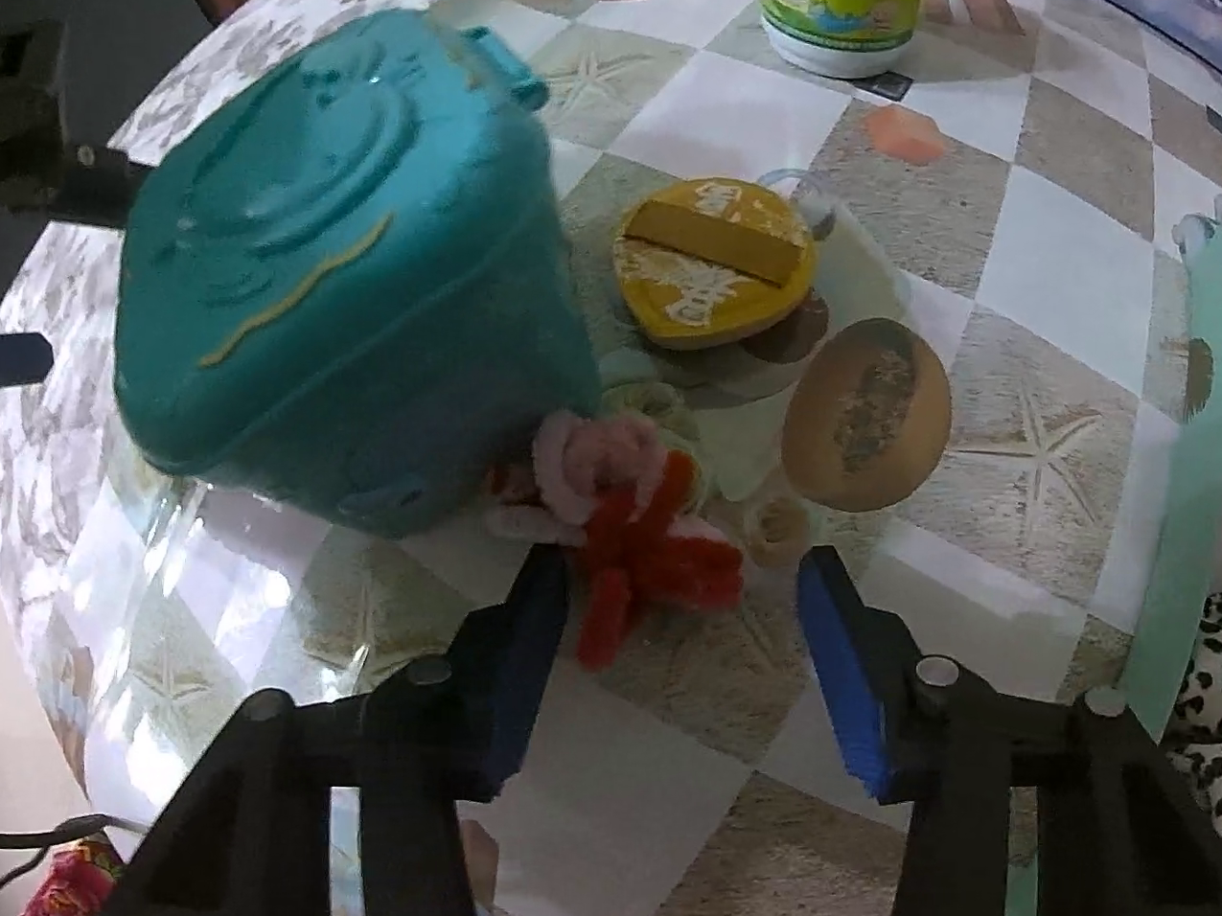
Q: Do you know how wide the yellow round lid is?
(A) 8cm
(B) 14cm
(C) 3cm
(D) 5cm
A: D
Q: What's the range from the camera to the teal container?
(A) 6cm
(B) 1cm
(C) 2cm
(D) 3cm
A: A
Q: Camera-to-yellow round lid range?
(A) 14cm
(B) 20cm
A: A
